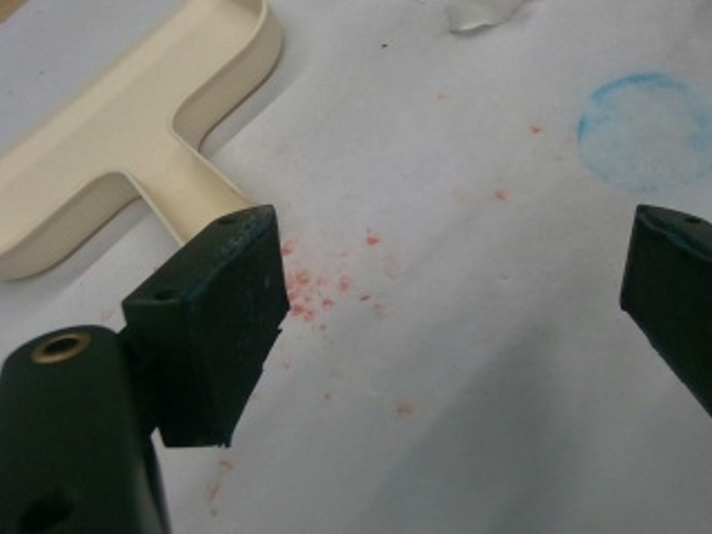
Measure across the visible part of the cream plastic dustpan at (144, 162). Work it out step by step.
Physical span: about 14.7 cm
Edges: (8, 276), (280, 50)
Apparent span = sqrt((280 - 8)^2 + (276 - 50)^2) = 354 px
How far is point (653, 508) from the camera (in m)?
0.115
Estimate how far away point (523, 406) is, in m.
0.132
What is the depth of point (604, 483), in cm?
11.9
